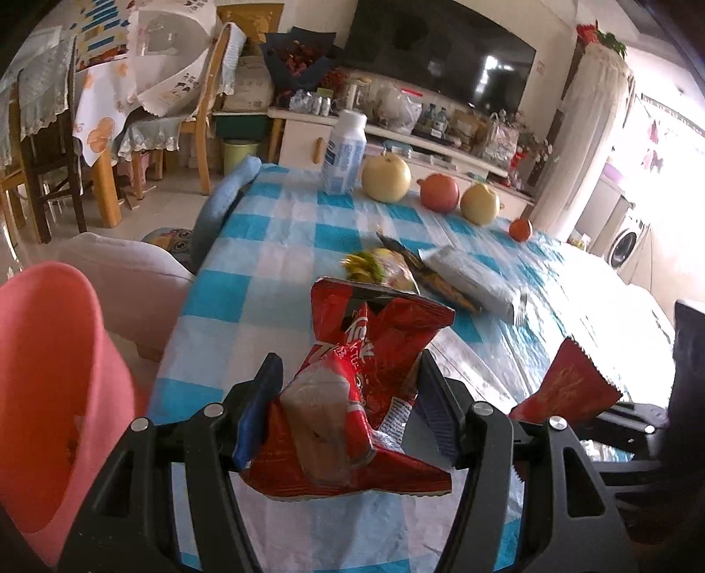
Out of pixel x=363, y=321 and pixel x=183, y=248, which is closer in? pixel x=363, y=321
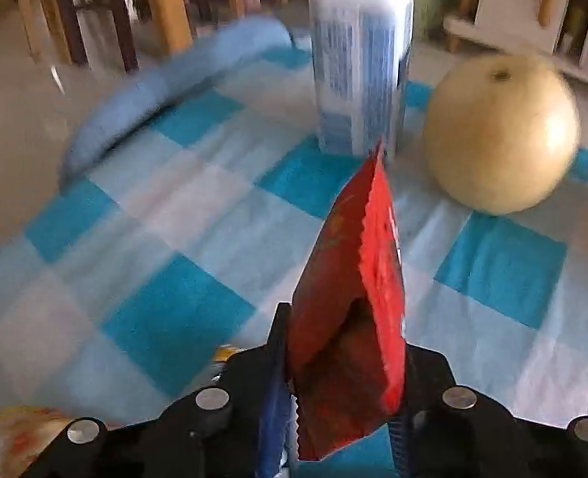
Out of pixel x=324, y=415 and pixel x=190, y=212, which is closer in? pixel x=324, y=415
